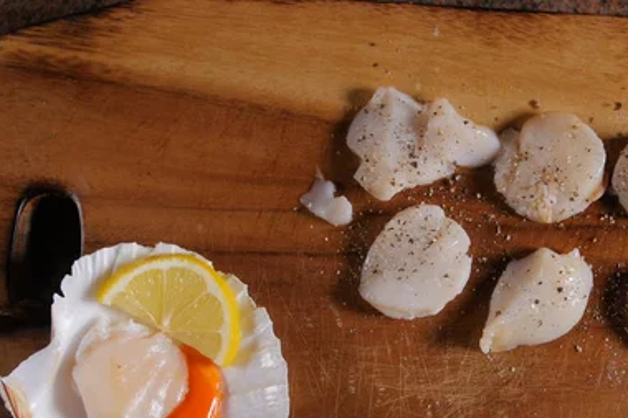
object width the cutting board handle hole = 3.0 centimeters
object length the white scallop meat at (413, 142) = 6.0 centimeters
